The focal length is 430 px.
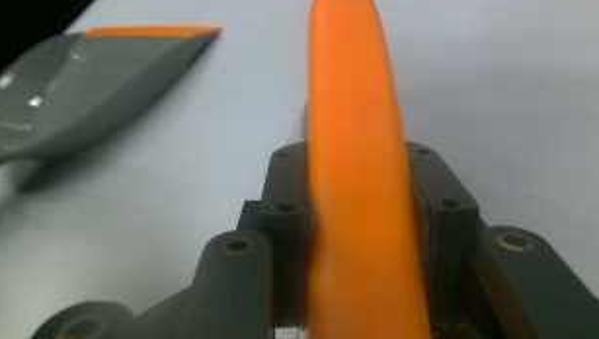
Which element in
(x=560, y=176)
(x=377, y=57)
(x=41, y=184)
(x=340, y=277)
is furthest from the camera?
(x=41, y=184)

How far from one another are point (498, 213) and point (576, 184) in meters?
0.026

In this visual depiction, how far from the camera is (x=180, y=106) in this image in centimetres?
26.4

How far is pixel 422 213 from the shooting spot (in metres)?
0.079

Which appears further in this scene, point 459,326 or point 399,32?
point 399,32

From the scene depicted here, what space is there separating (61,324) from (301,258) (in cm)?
3.8

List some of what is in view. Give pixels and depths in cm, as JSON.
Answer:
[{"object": "orange bar", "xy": [358, 160], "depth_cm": 8.6}]

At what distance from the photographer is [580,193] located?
0.132 metres

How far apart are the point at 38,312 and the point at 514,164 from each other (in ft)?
0.751

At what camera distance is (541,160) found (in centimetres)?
14.4

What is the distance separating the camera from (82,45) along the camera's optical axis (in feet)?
1.220

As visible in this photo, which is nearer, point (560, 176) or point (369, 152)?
point (369, 152)

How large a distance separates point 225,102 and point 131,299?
4.49 inches

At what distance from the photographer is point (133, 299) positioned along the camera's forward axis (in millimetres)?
193

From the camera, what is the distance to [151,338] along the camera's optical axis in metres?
0.062

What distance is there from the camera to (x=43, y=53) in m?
0.369

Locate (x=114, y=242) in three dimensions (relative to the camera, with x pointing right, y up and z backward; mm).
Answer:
(-94, -37, -220)

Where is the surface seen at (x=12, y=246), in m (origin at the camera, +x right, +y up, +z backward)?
(-0.171, -0.046, -0.259)
